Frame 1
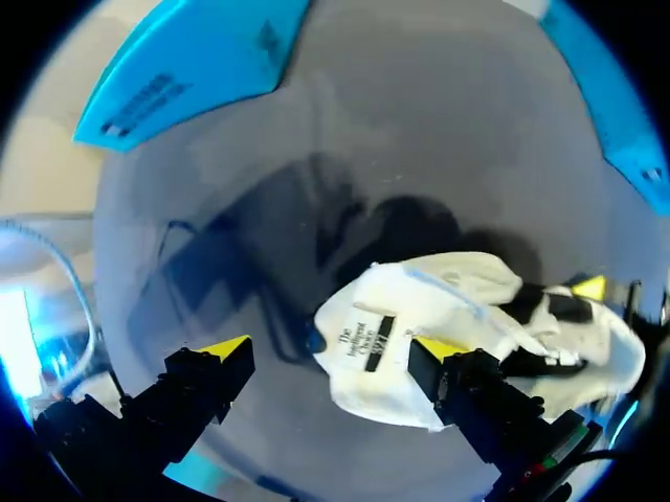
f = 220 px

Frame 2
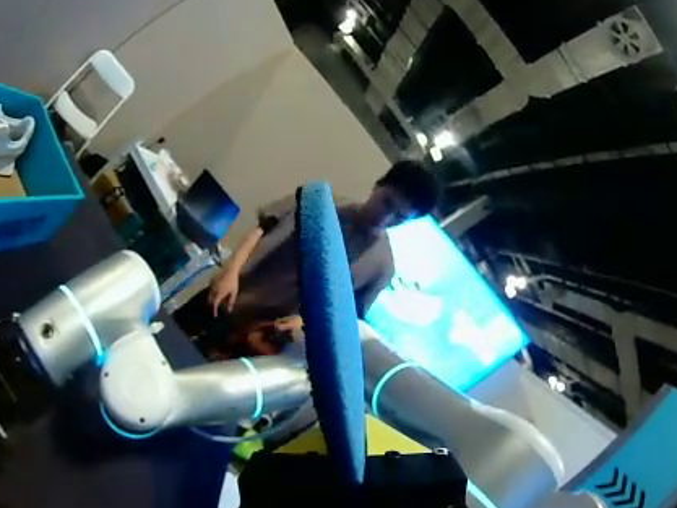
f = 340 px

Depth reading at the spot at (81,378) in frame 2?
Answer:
Roughly 44.6 cm from the viewpoint.
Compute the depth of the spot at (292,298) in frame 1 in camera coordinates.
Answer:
Close to 18.2 cm.
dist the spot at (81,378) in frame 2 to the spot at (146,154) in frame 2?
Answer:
The distance is about 146.6 cm.
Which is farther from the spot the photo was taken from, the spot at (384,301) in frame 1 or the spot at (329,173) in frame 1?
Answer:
The spot at (329,173) in frame 1 is further away.
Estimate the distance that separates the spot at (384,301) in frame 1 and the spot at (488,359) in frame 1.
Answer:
Straight line: 6.7 cm.
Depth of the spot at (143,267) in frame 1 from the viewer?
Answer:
It's roughly 23.5 cm from the lens.
